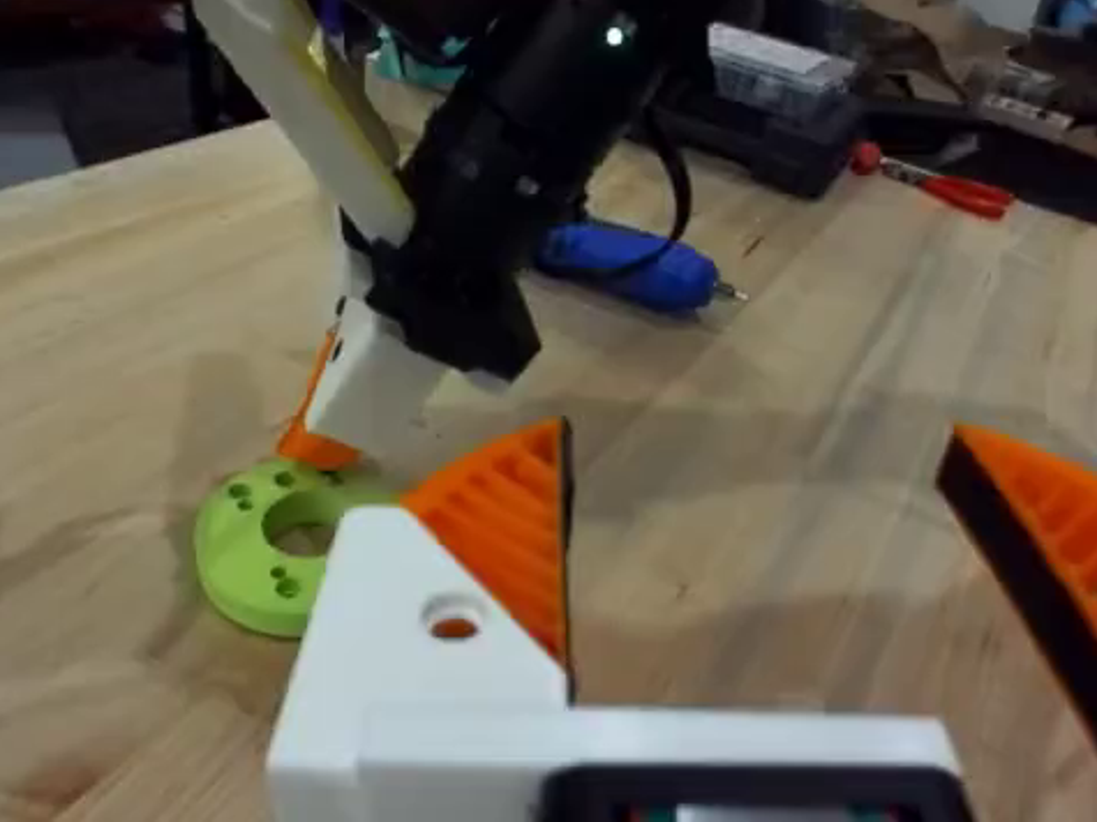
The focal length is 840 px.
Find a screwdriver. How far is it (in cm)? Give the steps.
Pixel: (590, 248)
Opposite edges: (634, 301), (656, 235)
Size in the image = √((656 - 634)² + (301 - 235)²) = 70 px
True size ≈ 4.5 cm
Distance = focal length · true size / size in the image = 840 · 4.5 / 70 = 54.0 cm
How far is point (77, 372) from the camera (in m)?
0.433
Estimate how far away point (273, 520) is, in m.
0.356
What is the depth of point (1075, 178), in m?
1.250
